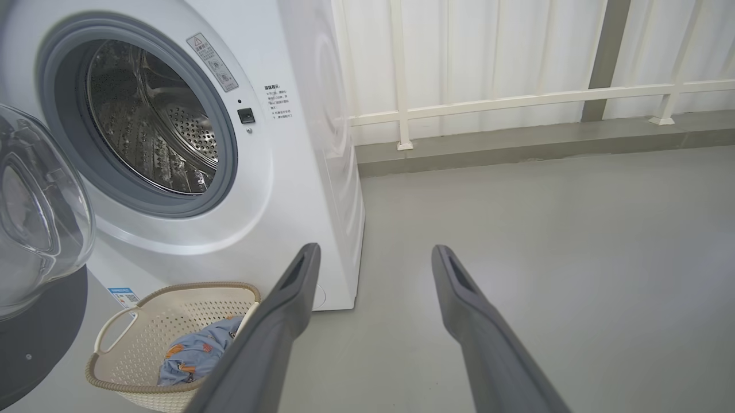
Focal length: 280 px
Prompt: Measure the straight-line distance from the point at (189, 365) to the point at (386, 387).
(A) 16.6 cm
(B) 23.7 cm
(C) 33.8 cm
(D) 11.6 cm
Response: C

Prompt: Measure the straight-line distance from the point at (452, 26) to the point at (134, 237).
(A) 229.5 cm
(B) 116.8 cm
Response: B

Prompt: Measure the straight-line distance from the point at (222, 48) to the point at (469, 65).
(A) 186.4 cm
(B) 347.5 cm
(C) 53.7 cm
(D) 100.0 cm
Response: D

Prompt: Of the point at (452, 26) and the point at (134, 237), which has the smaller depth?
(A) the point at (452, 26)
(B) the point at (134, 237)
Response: B

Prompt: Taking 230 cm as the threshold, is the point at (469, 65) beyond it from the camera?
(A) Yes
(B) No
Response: B

